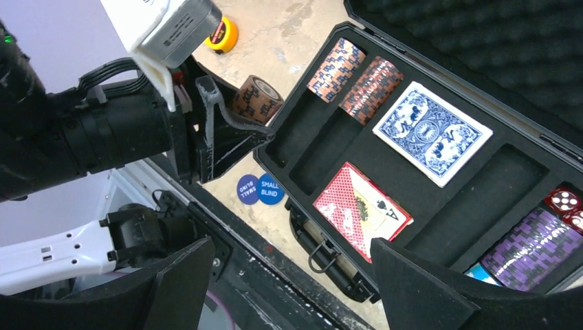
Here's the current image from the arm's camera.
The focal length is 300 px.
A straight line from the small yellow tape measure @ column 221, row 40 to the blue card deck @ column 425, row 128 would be 371 mm long.
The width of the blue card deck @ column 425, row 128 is 89 mm.
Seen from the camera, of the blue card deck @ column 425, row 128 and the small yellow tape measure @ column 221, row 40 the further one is the small yellow tape measure.
